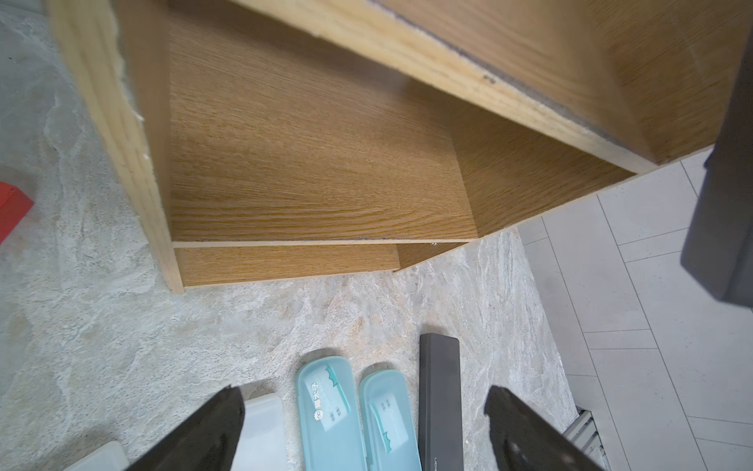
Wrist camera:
The teal case at (382, 389) lies to the gripper's right.
The along-axis distance from the fingertips to the teal case at (382, 389) works out to 181 mm.
